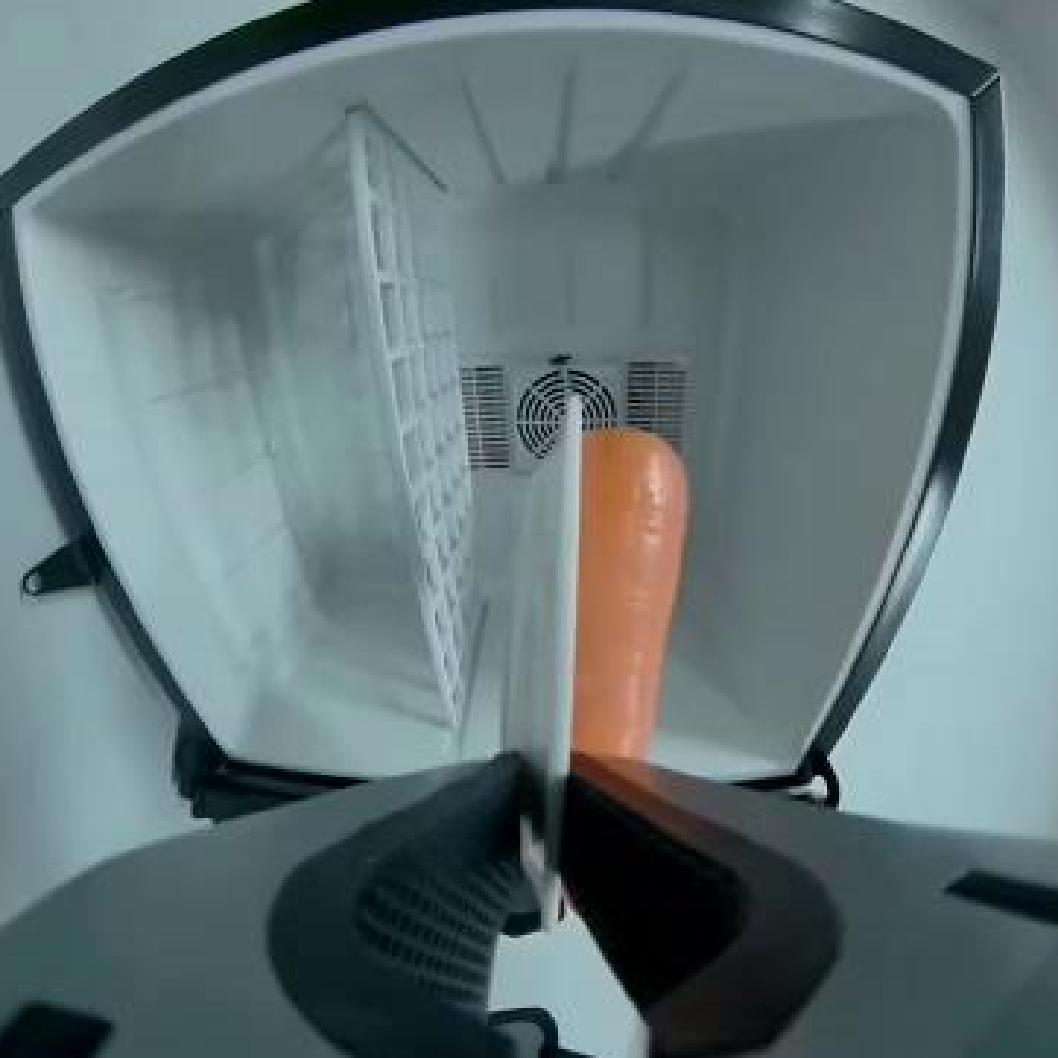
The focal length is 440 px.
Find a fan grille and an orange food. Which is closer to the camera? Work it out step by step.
Fan grille: pixel (542, 407), depth ≈ 35.4 cm
Orange food: pixel (632, 521), depth ≈ 12.7 cm
Compare the depths: 12.7 < 35.4
Closer: orange food
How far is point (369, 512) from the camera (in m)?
0.395
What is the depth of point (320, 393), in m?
0.343
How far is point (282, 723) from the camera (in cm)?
29.9
